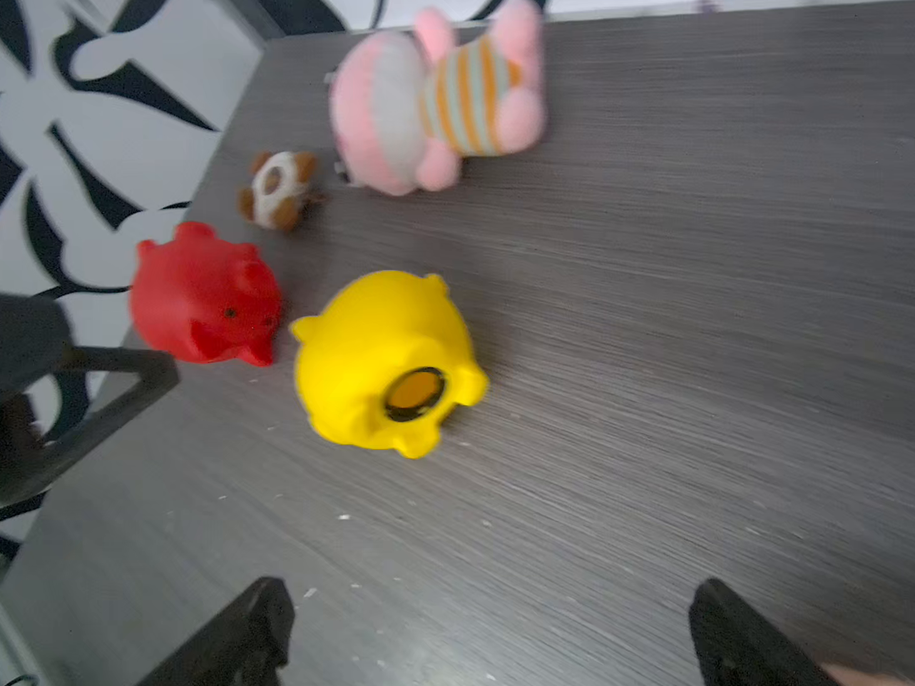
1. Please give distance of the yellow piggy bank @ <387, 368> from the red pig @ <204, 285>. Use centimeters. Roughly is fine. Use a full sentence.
The distance of the yellow piggy bank @ <387, 368> from the red pig @ <204, 285> is about 21 centimeters.
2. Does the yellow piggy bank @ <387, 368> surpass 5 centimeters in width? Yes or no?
yes
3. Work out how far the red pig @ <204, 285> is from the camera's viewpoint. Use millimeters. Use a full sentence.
In camera coordinates, the red pig @ <204, 285> has a depth of 340 millimeters.
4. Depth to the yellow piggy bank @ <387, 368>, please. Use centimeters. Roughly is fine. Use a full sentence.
Relative to the camera, the yellow piggy bank @ <387, 368> sits at a depth of 24 centimeters.
